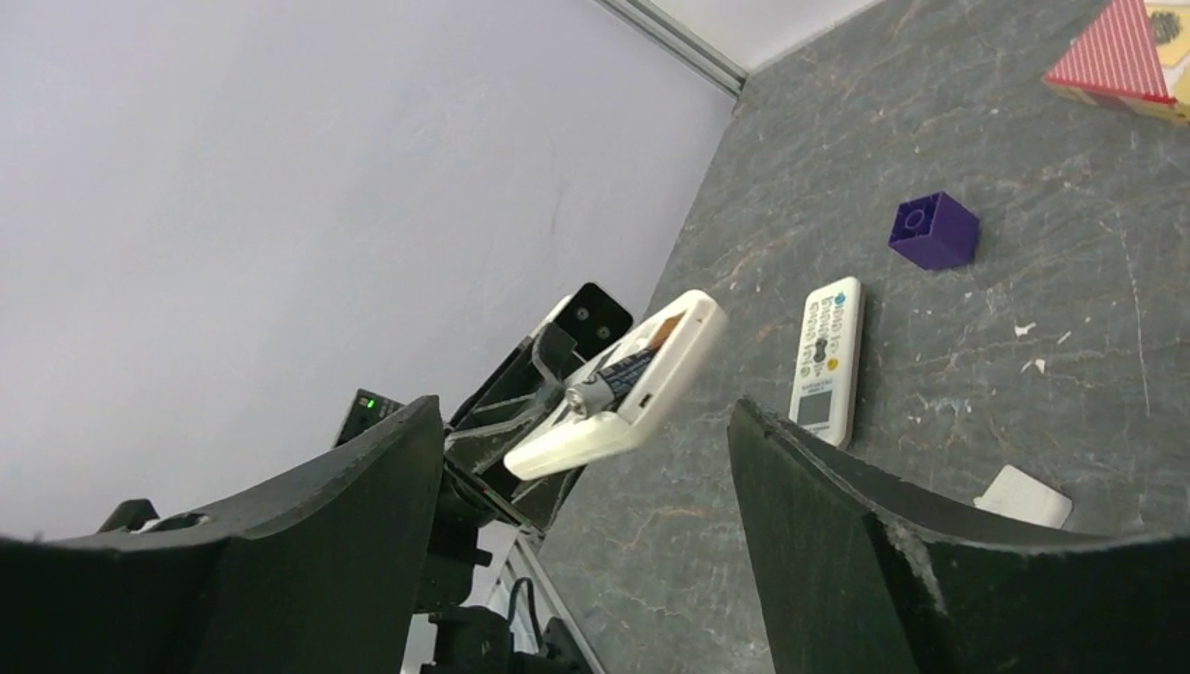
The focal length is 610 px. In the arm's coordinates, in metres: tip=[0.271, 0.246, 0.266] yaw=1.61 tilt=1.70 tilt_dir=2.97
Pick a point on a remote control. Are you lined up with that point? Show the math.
Remote control: pixel (832, 319)
Spot straight below the gripper: (1150, 671)
Offset right in the image: about -0.030 m
Offset up in the image: about 0.249 m
Image right, in the arm's axes = (cos(yaw), sin(yaw)) = (cos(1.61), sin(1.61)) = (-0.039, 0.999)
Image up, in the arm's axes = (-sin(yaw), cos(yaw)) = (-0.999, -0.039)
Move = offset right * image right + offset up * image up = -0.030 * (-0.039, 0.999) + 0.249 * (-0.999, -0.039) = (-0.248, -0.040) m
New position = tip + move = (0.271, 0.246) + (-0.248, -0.040) = (0.023, 0.206) m
Distance to move = sqrt((-0.248)^2 + (-0.040)^2) = 0.251 m
Lined up (within 0.02 m)? 0.251 >= 0.02, so no
